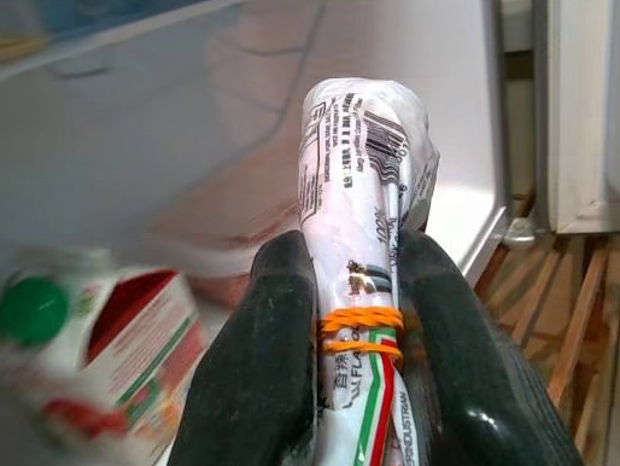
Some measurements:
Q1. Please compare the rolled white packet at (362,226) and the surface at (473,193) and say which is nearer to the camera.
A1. The rolled white packet at (362,226)

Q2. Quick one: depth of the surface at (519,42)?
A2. About 0.317 m

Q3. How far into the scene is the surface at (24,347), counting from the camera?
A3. About 0.209 m

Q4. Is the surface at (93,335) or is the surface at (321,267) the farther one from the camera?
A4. The surface at (93,335)

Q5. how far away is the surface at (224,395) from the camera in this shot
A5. About 0.061 m

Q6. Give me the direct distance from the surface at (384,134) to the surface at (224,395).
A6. About 0.064 m

